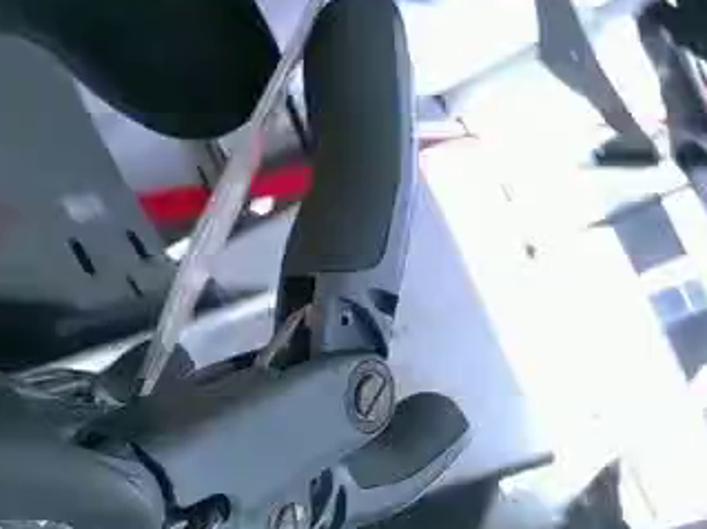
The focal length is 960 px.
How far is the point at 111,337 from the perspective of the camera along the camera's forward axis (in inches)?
40.59

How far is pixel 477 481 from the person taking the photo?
5.493m

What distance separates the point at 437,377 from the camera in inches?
222.01

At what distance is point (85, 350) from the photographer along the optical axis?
1000 millimetres
